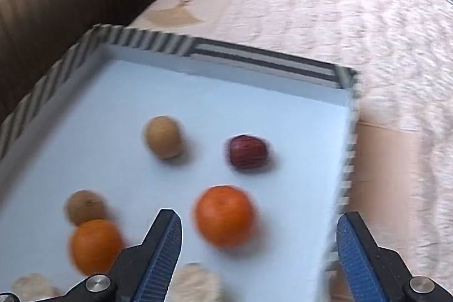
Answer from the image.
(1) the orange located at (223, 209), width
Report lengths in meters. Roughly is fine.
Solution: That'd be about 0.03 m.
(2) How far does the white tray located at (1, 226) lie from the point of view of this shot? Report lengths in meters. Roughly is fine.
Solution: Close to 0.18 m.
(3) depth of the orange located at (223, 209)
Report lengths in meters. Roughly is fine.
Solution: Its depth is about 0.17 m.
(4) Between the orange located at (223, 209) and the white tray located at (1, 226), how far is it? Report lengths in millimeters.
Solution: Estimated: 156 mm.
